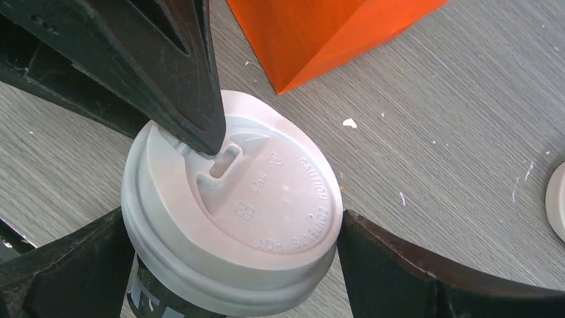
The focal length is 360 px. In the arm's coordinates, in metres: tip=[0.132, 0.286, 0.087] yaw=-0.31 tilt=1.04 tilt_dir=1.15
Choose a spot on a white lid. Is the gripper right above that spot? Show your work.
White lid: at (234, 214)
Going straight down, the gripper lands at: (236, 218)
Gap right in the picture: about -0.006 m
Gap up in the picture: about 0.000 m
Picture right, in the arm's axes = (cos(yaw), sin(yaw)) = (cos(-0.31), sin(-0.31)) = (0.952, -0.305)
Picture up, in the arm's axes = (-sin(yaw), cos(yaw)) = (0.305, 0.952)
Move = gap right * picture right + gap up * picture up = -0.006 * (0.952, -0.305) + 0.000 * (0.305, 0.952) = (-0.006, 0.002) m
Goal = tip + move = (0.132, 0.286) + (-0.006, 0.002) = (0.126, 0.288) m
Length of the move = sqrt((-0.006)^2 + 0.002^2) = 0.006 m
Lined up (within 0.02 m)? 0.006 < 0.02, so yes
